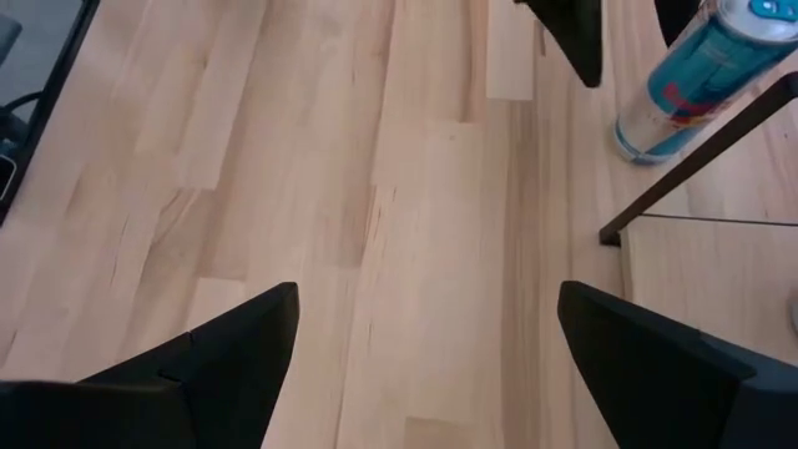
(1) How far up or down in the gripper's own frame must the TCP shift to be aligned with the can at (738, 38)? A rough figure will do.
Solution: Up: 7cm
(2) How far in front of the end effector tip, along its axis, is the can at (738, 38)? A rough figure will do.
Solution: ~14cm
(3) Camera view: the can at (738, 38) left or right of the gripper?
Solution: Right
